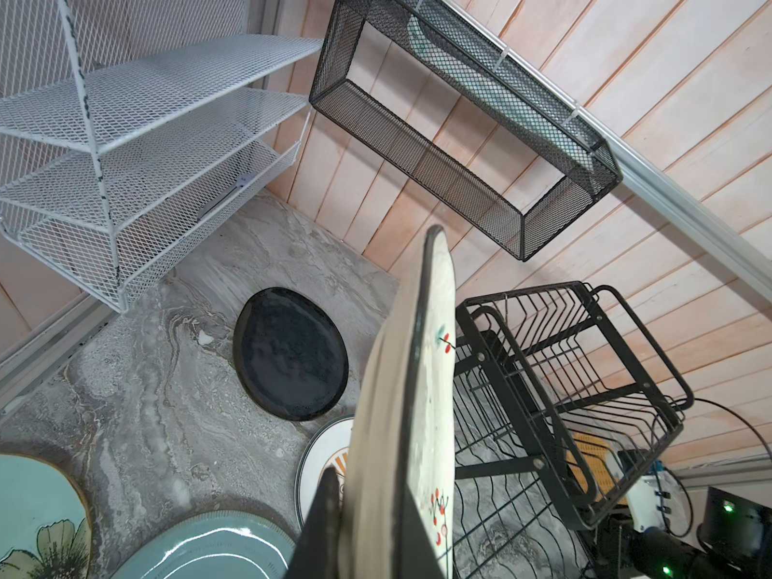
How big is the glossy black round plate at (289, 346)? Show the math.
True size: about 19.4 cm
Opposite edges: (252, 296), (324, 412)
Size in pixels = sqrt((324 - 252)^2 + (412 - 296)^2) = 137 px
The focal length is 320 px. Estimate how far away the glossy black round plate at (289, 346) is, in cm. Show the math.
Distance = focal length * true size / size in pixels = 320 * 19.4 / 137 = 45.3 cm
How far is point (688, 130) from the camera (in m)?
0.406
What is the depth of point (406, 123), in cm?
47.9
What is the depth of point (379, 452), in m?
0.071
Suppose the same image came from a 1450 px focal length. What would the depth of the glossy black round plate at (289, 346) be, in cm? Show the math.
Distance = focal length * true size / size in pixels = 1450 * 19.4 / 137 = 205.3 cm
